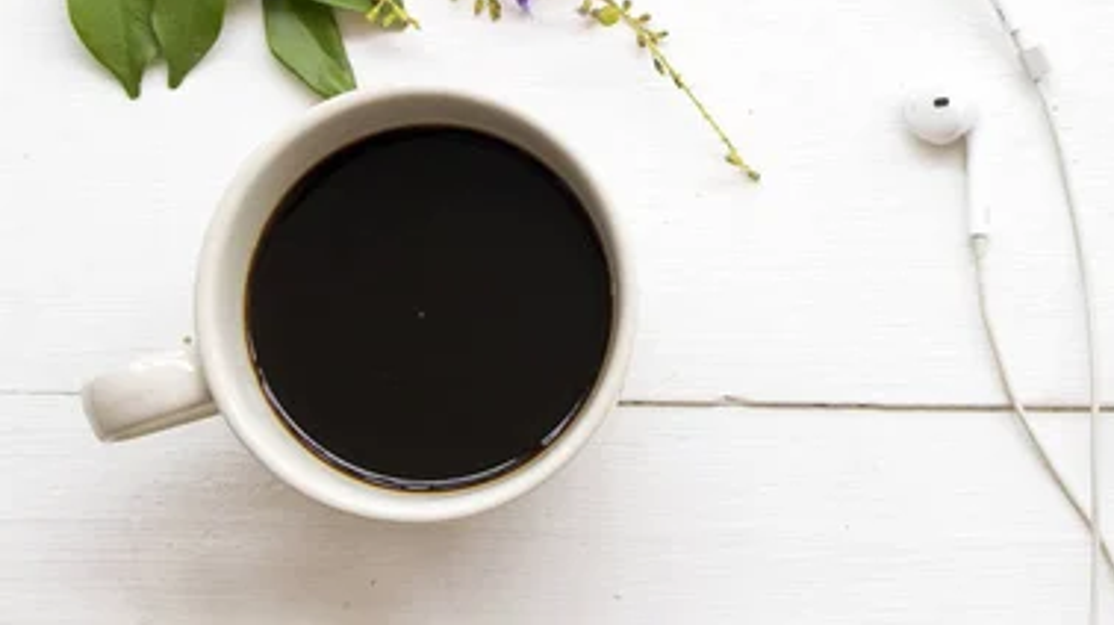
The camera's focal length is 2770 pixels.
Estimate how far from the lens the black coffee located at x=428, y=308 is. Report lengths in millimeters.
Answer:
The camera is 535 mm from the black coffee located at x=428, y=308.
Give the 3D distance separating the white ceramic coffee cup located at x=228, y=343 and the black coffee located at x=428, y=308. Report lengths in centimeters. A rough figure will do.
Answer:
Looks like 4 cm.
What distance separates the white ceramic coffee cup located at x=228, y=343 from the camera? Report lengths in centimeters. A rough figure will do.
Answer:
Its depth is about 52 cm.
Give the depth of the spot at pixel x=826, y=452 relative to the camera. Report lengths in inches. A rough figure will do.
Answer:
23 in from the camera.
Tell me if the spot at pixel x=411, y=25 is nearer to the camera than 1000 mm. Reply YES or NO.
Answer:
YES
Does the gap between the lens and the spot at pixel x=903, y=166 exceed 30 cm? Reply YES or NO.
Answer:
YES
